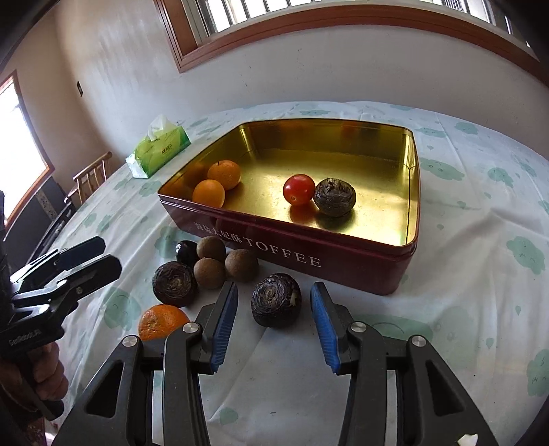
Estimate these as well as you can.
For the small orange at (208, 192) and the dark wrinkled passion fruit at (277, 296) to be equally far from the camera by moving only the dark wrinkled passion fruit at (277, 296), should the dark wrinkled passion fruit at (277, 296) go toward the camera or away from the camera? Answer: Away from the camera
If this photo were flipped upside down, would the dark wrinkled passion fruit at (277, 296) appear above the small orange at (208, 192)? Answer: Yes
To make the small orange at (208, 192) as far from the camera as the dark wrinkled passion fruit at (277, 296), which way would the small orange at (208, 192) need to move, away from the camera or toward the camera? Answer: Toward the camera
